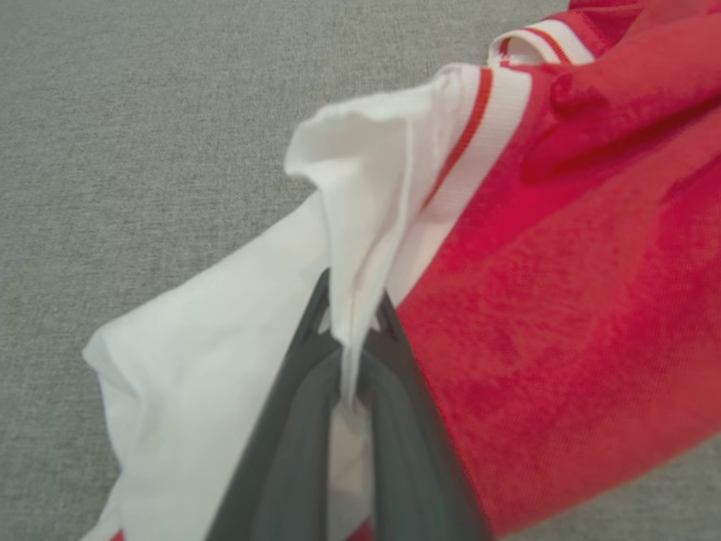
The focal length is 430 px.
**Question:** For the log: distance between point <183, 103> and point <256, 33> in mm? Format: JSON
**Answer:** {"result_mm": 54}

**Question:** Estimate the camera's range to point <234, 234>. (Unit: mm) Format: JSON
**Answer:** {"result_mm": 135}

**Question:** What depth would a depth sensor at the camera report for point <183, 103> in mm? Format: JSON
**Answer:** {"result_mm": 167}

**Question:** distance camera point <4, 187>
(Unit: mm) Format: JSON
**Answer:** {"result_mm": 150}

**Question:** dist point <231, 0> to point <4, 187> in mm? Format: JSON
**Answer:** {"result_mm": 142}

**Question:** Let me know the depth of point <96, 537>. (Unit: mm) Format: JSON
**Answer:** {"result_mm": 97}

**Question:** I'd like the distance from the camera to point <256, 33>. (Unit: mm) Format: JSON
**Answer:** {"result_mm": 191}

